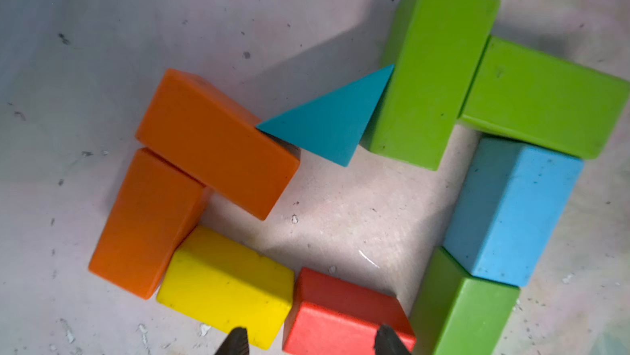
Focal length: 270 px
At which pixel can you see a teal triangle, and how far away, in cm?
(330, 122), 10.4 centimeters
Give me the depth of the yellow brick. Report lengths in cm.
12.2
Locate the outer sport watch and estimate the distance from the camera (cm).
not in view
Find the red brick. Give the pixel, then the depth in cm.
(342, 319), 12.9 centimeters
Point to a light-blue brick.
(512, 210)
